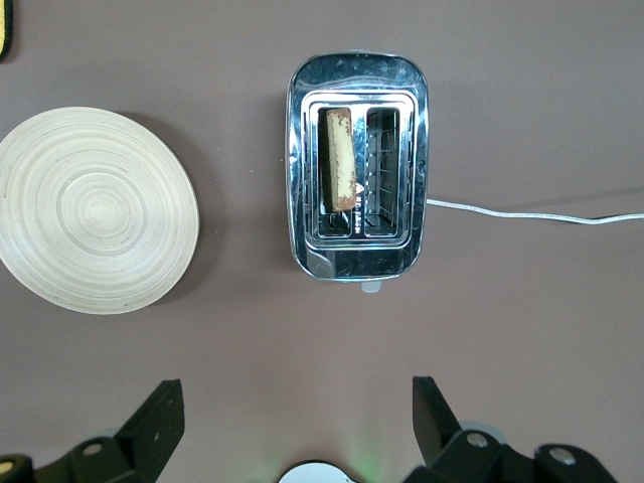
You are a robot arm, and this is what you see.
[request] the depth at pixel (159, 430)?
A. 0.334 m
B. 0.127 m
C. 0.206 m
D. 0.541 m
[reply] B.
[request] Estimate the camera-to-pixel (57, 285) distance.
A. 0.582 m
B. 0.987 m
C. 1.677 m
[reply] A.
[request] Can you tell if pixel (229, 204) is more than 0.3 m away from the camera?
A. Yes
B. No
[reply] A.
